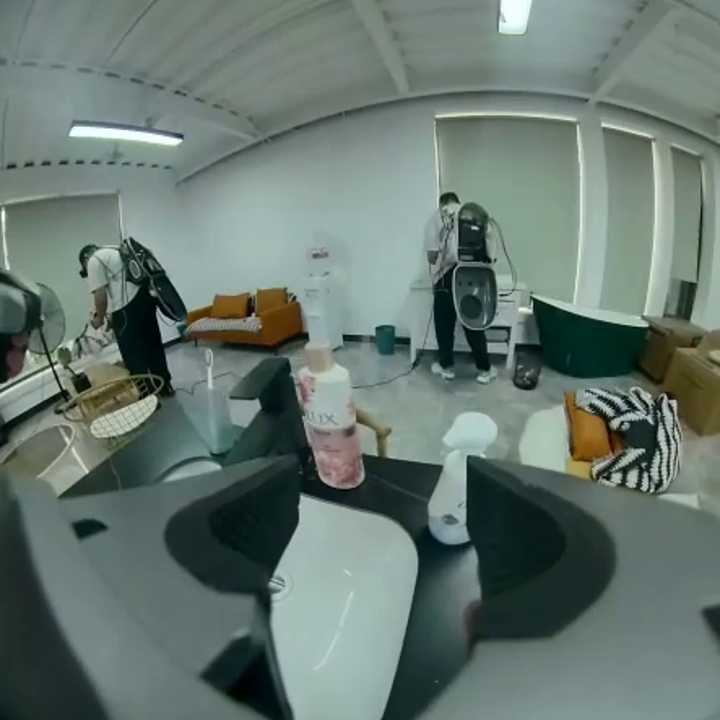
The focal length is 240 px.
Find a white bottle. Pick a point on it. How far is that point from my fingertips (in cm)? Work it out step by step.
Where the fingertips would meet: at (366, 458), depth ≈ 10.7 cm
White bottle: at (325, 389), depth ≈ 26.4 cm
Ahead = object depth - fingertip depth = 26.4 - 10.7 = 15.7 cm
Right of the fingertips ≈ -5.4 cm
Down from the fingertips ≈ -0.2 cm
Distance = √(ahead² + right² + down²) = √(15.7² + (-5.4)² + (-0.2)²) = 16.6 cm
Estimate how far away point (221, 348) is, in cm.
304.8
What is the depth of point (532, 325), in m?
2.303
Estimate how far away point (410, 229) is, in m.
2.420
